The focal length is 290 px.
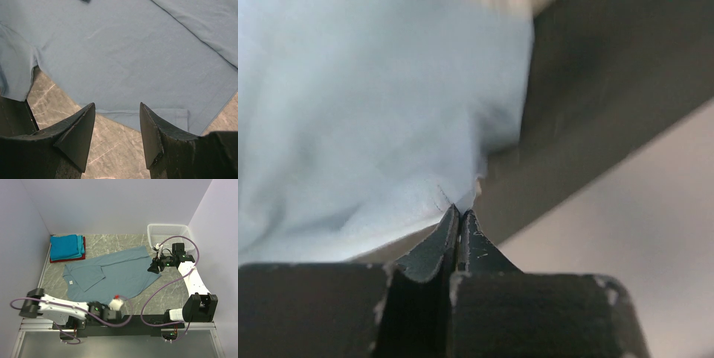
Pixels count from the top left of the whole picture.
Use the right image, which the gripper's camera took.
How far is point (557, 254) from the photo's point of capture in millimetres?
251

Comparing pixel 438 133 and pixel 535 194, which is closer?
pixel 438 133

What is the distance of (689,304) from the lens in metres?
0.290

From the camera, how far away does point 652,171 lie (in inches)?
8.76

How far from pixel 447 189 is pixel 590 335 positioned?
0.611ft

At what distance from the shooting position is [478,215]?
0.225m

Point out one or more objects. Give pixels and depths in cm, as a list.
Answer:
- pale cloth (372, 112): 18.4 cm

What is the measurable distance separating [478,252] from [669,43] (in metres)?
0.187

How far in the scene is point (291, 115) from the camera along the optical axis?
0.596 ft

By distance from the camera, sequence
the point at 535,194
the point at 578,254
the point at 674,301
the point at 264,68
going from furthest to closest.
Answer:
the point at 674,301, the point at 578,254, the point at 535,194, the point at 264,68

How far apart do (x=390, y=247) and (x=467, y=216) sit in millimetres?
132

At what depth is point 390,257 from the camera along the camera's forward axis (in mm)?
239

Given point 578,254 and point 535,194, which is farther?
point 578,254

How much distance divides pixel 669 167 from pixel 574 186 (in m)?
0.076

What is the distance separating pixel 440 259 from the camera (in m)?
0.083

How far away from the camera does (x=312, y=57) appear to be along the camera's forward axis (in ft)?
0.554

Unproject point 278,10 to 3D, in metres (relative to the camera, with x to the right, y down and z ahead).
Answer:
(-0.109, -0.093, 0.159)

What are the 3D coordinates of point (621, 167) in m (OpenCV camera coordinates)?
(0.111, -0.010, 0.218)
